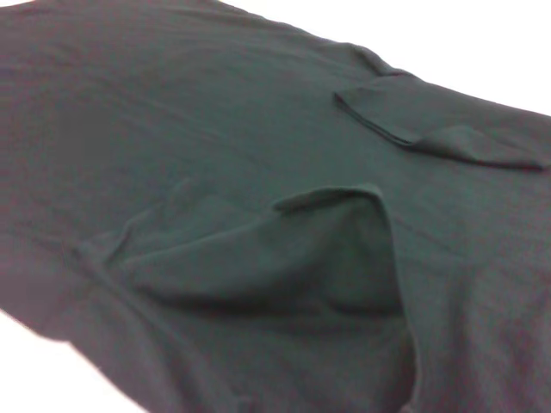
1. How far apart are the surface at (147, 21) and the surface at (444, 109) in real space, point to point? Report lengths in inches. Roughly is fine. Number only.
14
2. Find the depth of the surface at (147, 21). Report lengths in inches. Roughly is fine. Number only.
24
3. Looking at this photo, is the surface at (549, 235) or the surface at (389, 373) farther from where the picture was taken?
surface at (549, 235)
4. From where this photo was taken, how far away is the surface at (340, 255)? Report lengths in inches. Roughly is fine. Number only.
12
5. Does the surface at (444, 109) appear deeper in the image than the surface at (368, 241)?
yes
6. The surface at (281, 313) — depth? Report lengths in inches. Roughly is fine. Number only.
11
